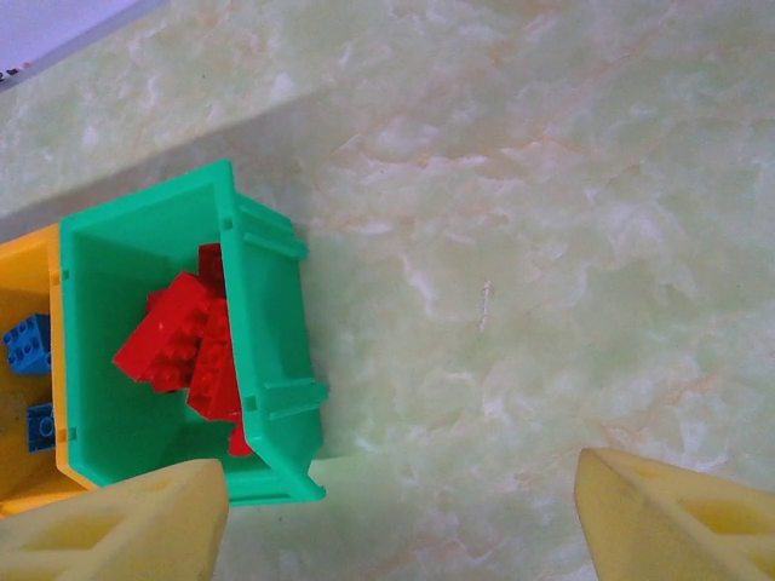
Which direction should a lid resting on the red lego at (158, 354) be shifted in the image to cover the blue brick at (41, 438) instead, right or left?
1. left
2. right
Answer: 1
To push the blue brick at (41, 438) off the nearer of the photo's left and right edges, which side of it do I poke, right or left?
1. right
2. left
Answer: 1
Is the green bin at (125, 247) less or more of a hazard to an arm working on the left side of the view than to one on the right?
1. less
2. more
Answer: 2
